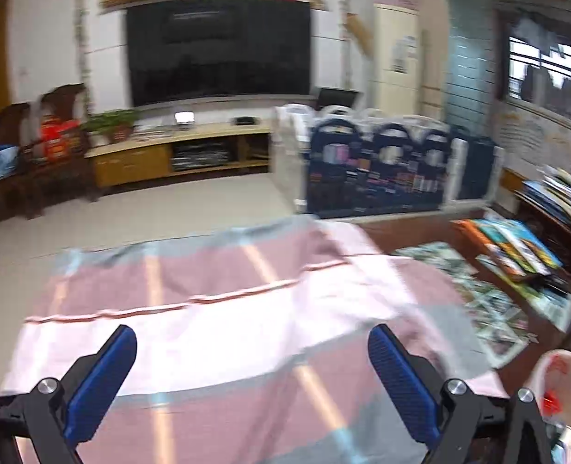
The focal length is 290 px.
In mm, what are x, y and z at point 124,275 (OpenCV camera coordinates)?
(-290, 76, 453)

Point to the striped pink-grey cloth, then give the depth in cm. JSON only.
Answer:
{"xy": [244, 320], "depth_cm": 38.9}

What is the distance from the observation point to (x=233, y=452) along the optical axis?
0.725 ft

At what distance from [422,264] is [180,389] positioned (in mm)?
472

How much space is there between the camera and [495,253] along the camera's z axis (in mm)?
553

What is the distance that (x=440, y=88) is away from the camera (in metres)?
2.297

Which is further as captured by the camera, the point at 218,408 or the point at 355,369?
the point at 355,369

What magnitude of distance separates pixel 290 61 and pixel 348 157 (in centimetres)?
140.0

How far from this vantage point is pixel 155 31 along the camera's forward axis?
1780mm

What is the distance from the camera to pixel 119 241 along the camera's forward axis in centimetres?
144.6

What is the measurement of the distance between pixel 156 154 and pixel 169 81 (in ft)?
2.377

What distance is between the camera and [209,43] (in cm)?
198.9

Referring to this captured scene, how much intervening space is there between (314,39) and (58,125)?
238.4cm

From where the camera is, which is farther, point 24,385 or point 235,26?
point 235,26

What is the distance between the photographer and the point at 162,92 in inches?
82.17

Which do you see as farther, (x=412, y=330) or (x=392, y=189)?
(x=392, y=189)

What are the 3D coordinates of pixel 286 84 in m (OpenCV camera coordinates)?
(0.040, -1.359, 2.388)

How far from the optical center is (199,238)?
56.7 centimetres
